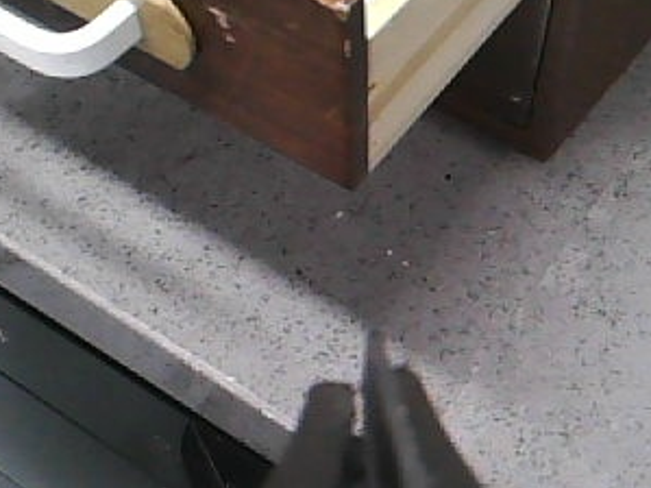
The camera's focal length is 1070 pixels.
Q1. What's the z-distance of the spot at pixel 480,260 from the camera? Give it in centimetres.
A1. About 45.1 cm

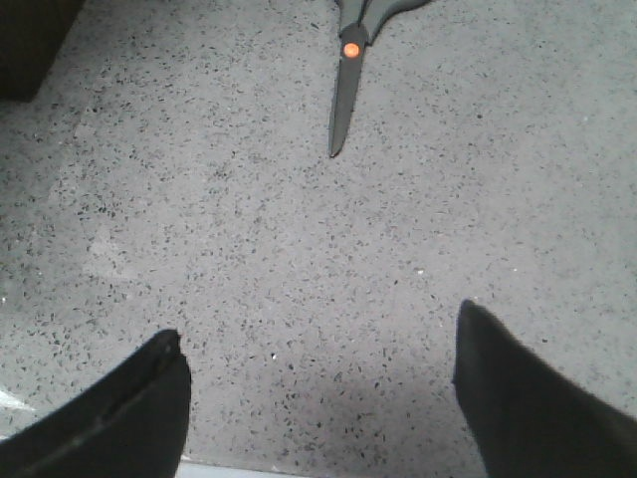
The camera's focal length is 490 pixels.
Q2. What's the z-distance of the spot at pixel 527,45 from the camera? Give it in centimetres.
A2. About 35.1 cm

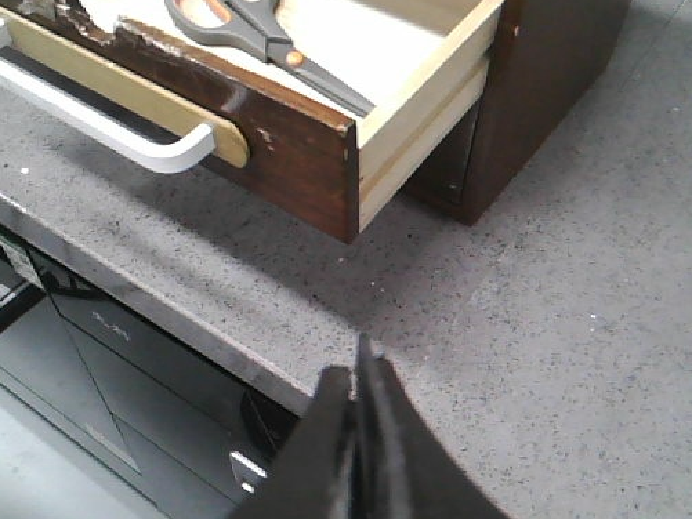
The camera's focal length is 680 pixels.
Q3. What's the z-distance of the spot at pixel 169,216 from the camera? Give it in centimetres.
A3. About 49.1 cm

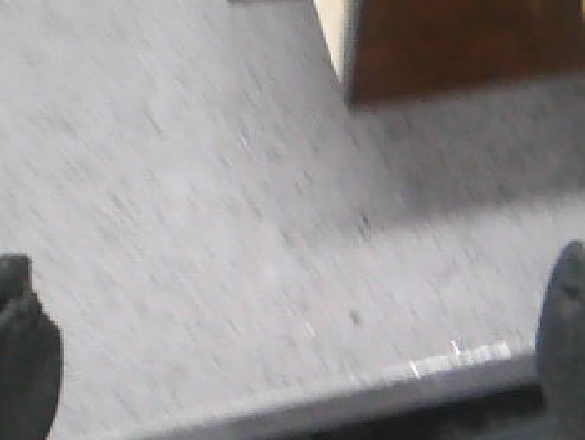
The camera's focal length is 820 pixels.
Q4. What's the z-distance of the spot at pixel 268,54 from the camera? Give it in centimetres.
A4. About 36.3 cm

